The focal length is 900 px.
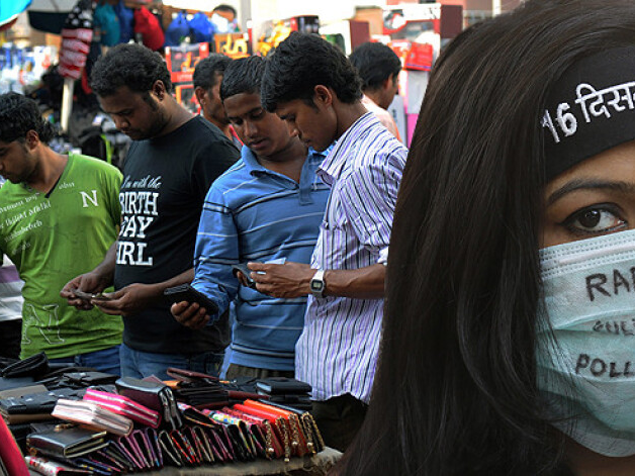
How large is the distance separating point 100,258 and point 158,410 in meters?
1.67

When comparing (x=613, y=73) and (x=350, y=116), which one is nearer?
(x=613, y=73)

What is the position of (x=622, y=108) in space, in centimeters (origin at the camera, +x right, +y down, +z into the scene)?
(24, -10, 72)

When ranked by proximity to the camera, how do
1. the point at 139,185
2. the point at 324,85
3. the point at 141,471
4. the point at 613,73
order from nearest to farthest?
the point at 613,73, the point at 141,471, the point at 324,85, the point at 139,185

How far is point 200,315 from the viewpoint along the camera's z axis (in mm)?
2993

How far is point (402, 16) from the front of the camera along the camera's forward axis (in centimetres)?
778

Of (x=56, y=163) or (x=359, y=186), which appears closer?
(x=359, y=186)

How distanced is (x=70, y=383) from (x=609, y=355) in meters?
2.65

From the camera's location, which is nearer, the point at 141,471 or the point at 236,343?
the point at 141,471

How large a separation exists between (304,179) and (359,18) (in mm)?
7009

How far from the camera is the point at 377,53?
505cm

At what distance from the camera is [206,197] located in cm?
319

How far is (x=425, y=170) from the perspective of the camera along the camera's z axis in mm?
797

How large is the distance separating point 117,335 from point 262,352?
1.23 meters

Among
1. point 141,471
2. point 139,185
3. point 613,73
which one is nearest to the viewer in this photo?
point 613,73

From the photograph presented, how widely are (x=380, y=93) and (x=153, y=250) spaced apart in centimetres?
199

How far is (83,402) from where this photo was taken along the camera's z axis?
2.61m

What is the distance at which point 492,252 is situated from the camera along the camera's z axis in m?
0.74

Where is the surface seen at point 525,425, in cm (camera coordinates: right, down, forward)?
(17, 16, 74)

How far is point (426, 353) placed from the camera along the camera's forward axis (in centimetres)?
79

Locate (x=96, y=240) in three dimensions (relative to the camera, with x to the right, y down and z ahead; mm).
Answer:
(-998, 9, 4076)

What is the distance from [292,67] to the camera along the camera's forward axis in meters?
2.90

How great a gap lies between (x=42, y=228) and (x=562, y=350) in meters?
3.59
